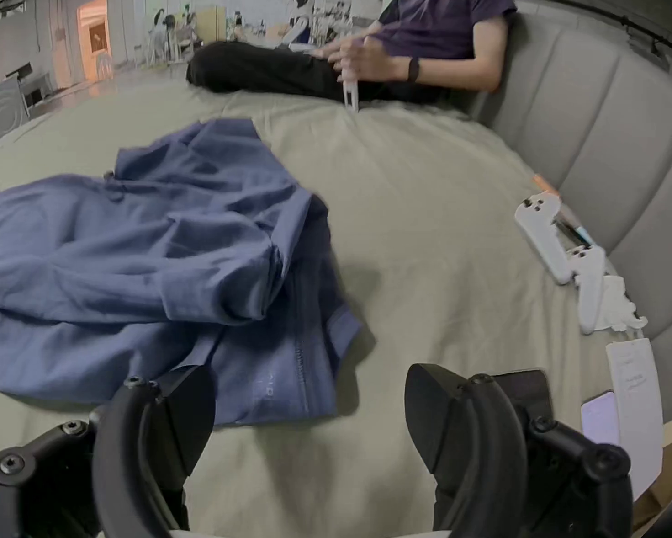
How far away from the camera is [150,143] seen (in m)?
0.29

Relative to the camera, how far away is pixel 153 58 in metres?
3.38

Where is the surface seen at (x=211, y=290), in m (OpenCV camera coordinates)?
(-0.076, 0.014, 0.146)

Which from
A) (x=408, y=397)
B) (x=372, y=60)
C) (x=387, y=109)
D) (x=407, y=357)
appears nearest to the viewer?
(x=408, y=397)

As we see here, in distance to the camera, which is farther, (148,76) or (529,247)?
(148,76)

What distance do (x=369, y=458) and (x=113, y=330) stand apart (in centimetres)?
21.0

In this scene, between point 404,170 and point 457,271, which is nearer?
point 457,271

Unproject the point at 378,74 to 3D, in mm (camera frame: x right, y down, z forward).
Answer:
(97, -395, 430)

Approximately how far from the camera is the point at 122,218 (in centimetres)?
18.8

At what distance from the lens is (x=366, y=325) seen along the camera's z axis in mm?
171

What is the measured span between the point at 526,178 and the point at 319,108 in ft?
1.36

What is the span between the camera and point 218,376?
160mm

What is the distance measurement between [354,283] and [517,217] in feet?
0.87

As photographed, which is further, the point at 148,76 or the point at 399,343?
the point at 148,76

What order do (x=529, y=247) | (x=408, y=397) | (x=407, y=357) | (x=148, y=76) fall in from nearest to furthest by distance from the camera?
(x=408, y=397) < (x=407, y=357) < (x=529, y=247) < (x=148, y=76)

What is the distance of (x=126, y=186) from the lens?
0.20 m

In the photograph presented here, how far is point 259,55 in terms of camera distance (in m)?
0.42

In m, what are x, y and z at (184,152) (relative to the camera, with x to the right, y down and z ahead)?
(-0.158, -0.122, 0.222)

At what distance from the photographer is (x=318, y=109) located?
42.3cm

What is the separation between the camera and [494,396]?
8.2 centimetres

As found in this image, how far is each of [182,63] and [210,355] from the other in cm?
573.5

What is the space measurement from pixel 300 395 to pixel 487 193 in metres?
0.34

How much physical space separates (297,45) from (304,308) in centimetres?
408.6
